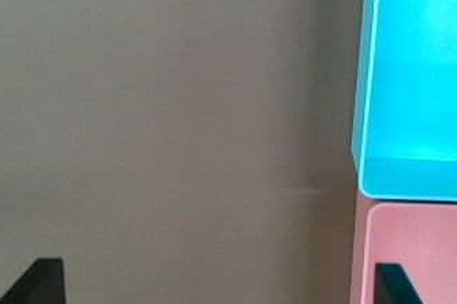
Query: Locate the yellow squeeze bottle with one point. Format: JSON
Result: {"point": null}
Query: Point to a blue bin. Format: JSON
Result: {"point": [364, 92]}
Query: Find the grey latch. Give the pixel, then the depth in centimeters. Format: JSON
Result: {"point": null, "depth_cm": null}
